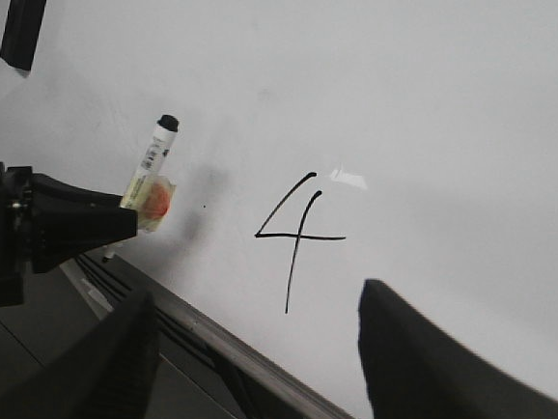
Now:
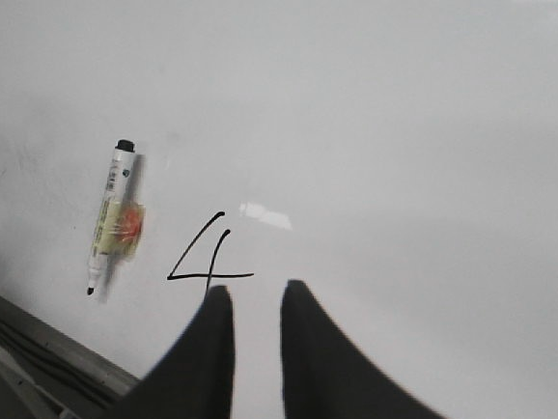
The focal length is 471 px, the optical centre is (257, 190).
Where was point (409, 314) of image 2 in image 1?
[521, 290]
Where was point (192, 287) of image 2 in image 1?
[280, 246]
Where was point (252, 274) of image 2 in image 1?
[344, 238]
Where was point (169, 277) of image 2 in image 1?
[256, 235]
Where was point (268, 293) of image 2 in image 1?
[360, 257]
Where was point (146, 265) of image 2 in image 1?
[234, 222]
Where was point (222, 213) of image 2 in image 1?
[314, 174]
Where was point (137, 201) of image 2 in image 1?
[226, 158]
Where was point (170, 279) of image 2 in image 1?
[257, 237]
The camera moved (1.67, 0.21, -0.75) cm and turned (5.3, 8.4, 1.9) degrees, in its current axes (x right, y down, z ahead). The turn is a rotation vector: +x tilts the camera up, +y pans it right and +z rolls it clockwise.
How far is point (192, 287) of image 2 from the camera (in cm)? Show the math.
In image 1: (280, 246)
Lens distortion: small
Without the rotation = (280, 246) rotated by (-5.3, -8.4, -1.9) degrees = (213, 291)
Shift in x = 213 - 192 = 21 px
Pixels from centre = 213 - 257 = -44 px
Depth = (focal length * move right - pixels from centre * move ahead) / shift = (471 * 1.67 - (-44) * (-0.75)) / 21 = (786.57 - 33) / 21 = 753.57 / 21 = 35.9 cm
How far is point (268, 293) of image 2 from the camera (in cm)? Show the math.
In image 1: (360, 257)
Lens distortion: small
Without the rotation = (360, 257) rotated by (-5.3, -8.4, -1.9) degrees = (293, 298)
Shift in x = 293 - 268 = 25 px
Pixels from centre = 293 - 257 = 36 px
Depth = (focal length * move right - pixels from centre * move ahead) / shift = (471 * 1.67 - 36 * (-0.75)) / 25 = (786.57 - (-27)) / 25 = 813.57 / 25 = 32.5 cm
